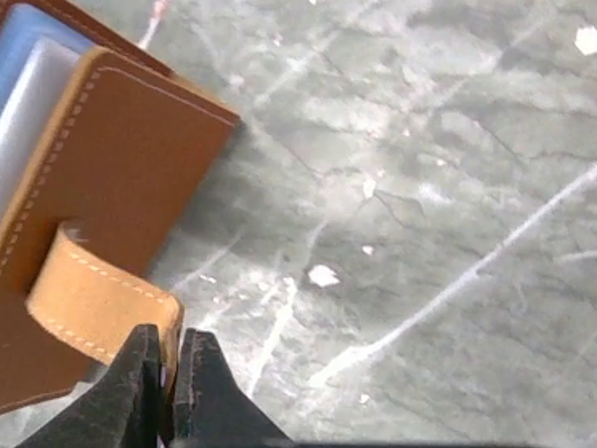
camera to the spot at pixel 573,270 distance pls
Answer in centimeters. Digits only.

19.9

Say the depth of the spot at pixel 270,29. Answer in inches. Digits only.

8.4

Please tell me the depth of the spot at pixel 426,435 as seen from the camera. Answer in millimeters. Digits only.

205

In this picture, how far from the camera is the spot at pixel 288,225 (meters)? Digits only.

0.213

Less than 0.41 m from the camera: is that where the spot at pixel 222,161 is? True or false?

true

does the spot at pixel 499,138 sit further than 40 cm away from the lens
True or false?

false

